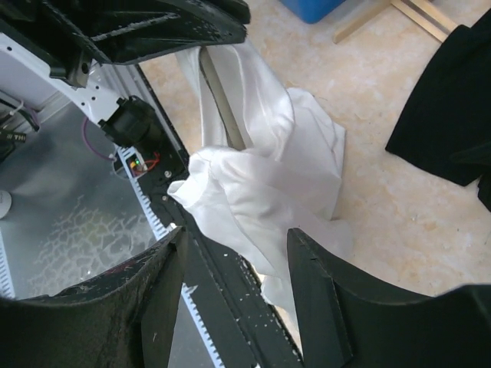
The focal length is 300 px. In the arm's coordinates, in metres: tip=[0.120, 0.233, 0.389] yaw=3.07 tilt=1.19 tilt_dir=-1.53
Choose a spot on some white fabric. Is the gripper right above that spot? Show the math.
White fabric: at (244, 197)
Spot straight below the gripper: (243, 230)
Offset right in the image ≈ 0.003 m
Offset up in the image ≈ 0.015 m
Image right, in the arm's axes = (cos(yaw), sin(yaw)) = (cos(3.07), sin(3.07)) = (-0.997, 0.072)
Image up, in the arm's axes = (-sin(yaw), cos(yaw)) = (-0.072, -0.997)
Move = offset right * image right + offset up * image up = 0.003 * (-0.997, 0.072) + 0.015 * (-0.072, -0.997) = (-0.004, -0.015) m
Goal = tip + move = (0.120, 0.233) + (-0.004, -0.015) = (0.116, 0.218) m
Length of the move = sqrt((-0.004)^2 + (-0.015)^2) = 0.016 m
Lined up (within 0.02 m)? 0.016 < 0.02, so yes
